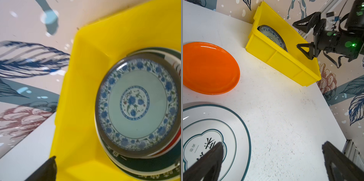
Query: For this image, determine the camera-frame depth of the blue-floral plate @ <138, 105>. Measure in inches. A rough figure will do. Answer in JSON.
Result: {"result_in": 8}
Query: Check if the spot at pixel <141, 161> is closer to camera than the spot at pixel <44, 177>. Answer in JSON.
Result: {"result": false}
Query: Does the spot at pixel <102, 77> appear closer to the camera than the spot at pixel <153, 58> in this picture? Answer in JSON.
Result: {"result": false}
